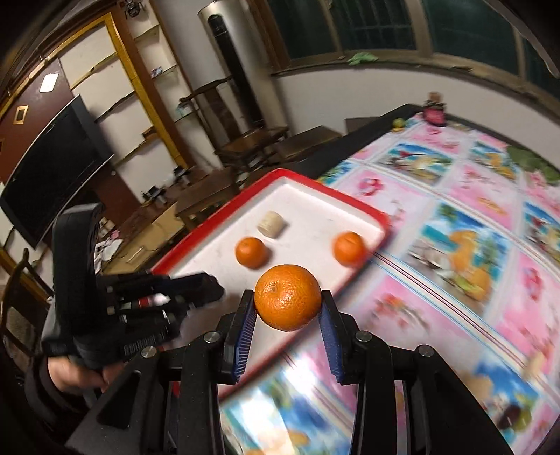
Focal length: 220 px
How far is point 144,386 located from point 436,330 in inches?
My estimate is 9 inches.
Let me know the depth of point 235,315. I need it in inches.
The depth is 4 inches.
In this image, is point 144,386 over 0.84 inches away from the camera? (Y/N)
Y
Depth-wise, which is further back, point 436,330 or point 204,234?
Point 204,234 is more distant.
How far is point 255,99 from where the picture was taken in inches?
Estimated at 59 inches.
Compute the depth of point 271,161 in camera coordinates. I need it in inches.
Maybe 61 inches.
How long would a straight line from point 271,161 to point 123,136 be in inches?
About 53 inches apart.
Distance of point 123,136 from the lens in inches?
Point 123,136 sits about 51 inches away.
